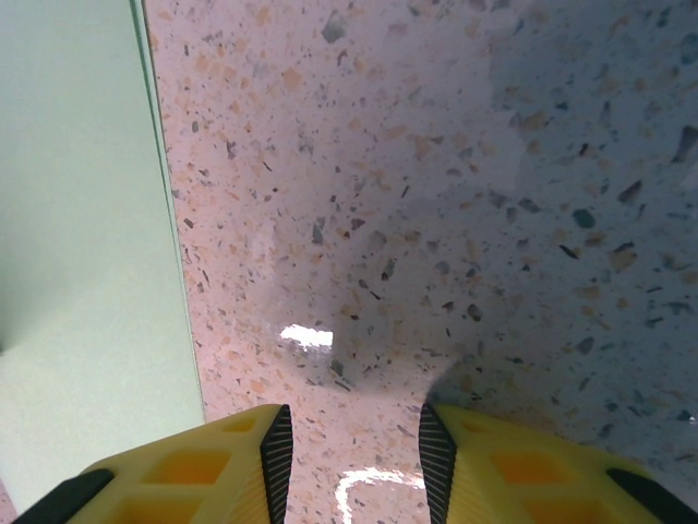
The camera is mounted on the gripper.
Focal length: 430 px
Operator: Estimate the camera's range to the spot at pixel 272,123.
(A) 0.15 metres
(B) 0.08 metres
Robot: (B)
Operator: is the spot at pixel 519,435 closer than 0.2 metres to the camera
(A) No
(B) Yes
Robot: (B)
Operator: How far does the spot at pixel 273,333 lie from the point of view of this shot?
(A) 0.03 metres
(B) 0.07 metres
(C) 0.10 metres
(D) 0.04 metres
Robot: (C)
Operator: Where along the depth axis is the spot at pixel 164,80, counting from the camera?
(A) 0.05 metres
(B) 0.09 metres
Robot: (B)
